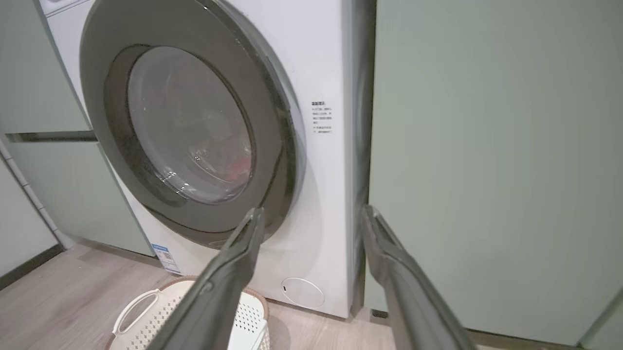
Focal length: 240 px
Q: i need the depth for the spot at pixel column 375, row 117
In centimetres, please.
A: 33.9 centimetres
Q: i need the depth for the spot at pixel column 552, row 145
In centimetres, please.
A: 29.1 centimetres
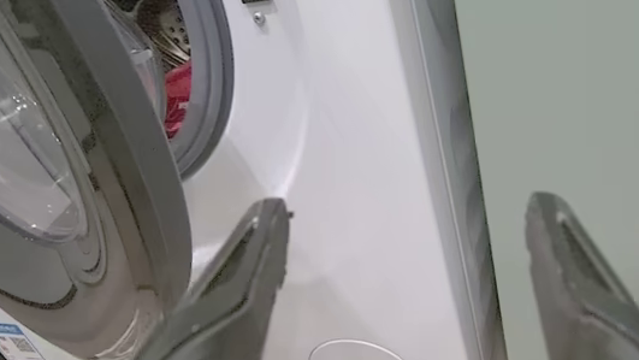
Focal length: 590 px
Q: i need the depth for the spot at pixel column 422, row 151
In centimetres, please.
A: 42.5 centimetres
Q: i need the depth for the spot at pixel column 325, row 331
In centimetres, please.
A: 58.6 centimetres
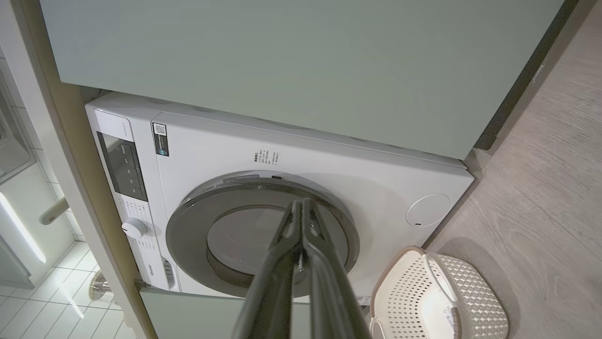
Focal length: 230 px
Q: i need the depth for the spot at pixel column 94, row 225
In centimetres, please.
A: 53.4 centimetres
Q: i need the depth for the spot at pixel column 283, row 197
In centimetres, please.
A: 48.2 centimetres
